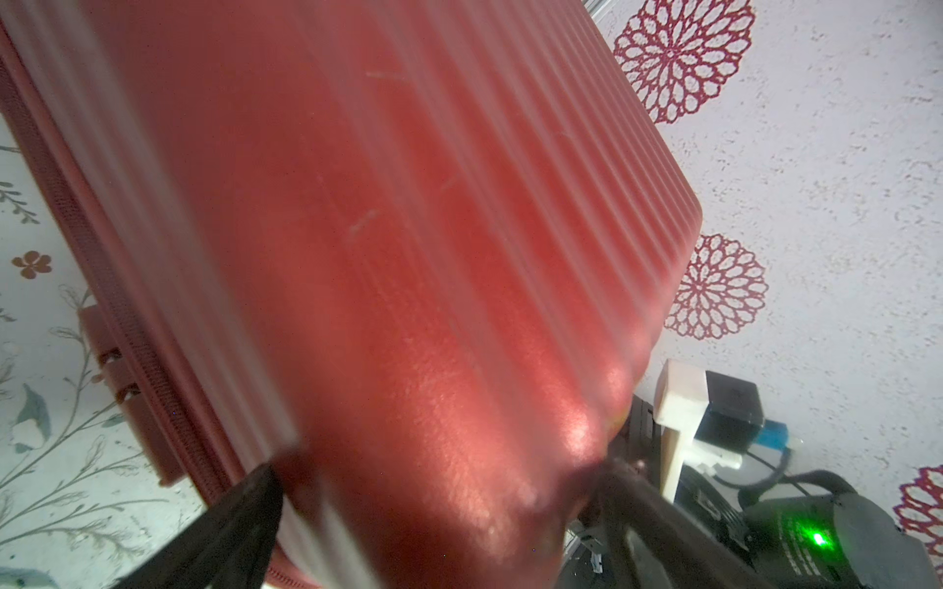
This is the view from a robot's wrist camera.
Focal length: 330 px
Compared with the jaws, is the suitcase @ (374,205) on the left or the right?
Left
